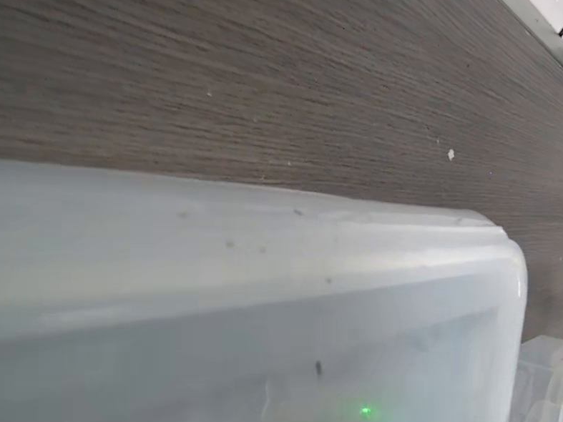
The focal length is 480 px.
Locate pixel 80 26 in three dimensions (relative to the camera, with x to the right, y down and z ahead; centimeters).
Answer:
(-5.4, -4.8, 16.5)

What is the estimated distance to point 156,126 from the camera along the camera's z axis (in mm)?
181

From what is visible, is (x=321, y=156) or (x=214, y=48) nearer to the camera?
(x=214, y=48)

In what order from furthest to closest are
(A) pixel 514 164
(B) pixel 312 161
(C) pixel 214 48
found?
(A) pixel 514 164
(B) pixel 312 161
(C) pixel 214 48

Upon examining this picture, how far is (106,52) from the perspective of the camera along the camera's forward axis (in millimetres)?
170

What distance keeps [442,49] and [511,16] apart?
10.8cm

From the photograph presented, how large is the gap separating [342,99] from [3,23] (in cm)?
13.1

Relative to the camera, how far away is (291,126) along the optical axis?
220 millimetres

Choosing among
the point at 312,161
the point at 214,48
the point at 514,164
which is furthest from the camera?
the point at 514,164

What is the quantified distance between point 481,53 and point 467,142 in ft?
0.196

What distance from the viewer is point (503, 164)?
373 millimetres

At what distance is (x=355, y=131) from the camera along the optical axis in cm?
24.8

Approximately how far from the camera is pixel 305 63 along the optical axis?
0.222 m

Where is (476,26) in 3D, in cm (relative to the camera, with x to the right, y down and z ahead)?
(13.4, -11.9, 31.8)

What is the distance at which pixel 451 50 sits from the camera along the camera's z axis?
30.1 centimetres

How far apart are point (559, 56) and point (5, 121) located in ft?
1.601

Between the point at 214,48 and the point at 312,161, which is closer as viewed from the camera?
the point at 214,48

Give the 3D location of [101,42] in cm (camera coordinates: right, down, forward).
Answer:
(-5.0, -4.6, 16.9)

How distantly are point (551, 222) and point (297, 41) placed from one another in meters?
0.397

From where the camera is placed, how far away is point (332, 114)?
23.6 cm

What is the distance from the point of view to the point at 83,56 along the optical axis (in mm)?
166

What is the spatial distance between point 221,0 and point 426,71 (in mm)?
139
